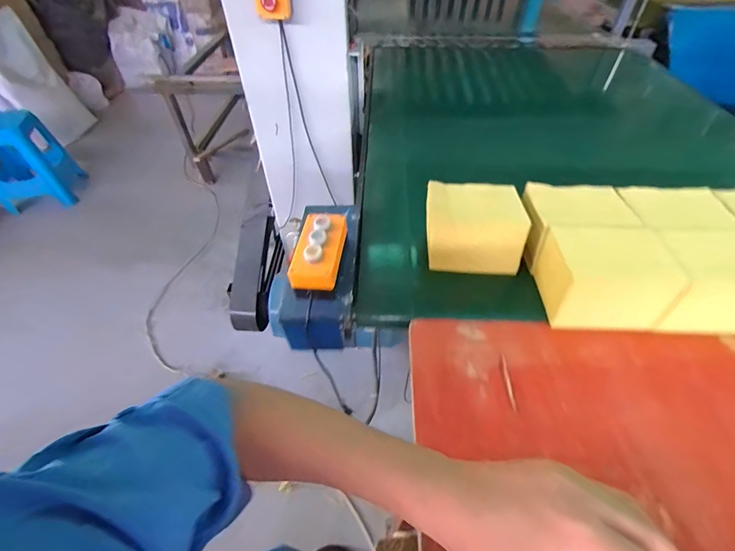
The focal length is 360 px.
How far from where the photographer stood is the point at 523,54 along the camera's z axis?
1939 millimetres

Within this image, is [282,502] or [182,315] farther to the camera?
[182,315]

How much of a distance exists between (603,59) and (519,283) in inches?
62.43

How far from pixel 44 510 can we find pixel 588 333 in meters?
0.664

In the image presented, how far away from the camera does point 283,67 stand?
0.945 meters

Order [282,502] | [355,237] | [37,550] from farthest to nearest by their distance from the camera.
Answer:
1. [282,502]
2. [355,237]
3. [37,550]

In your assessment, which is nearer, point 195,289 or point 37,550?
point 37,550

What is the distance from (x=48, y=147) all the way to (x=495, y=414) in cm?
258.8

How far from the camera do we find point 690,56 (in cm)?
155.8

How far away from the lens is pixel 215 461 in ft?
0.866

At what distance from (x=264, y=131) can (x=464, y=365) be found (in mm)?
887

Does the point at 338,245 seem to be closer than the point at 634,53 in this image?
Yes

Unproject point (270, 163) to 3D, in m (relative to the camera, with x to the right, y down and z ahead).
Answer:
(-0.307, -0.355, 1.144)

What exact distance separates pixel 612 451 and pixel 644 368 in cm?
15.3

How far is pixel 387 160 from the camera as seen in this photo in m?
0.926

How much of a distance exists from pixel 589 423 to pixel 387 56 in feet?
6.492

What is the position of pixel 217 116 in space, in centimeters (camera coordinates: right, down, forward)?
(-100.5, -106.4, 242.6)

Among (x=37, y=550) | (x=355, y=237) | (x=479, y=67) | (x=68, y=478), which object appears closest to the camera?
(x=37, y=550)

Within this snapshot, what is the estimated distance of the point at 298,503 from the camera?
1.159 m

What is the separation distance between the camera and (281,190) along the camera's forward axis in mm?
1207

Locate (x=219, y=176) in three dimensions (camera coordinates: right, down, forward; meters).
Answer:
(-0.935, -0.626, 2.281)

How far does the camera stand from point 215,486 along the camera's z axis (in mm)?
260

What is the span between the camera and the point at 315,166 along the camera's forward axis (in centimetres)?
115.3
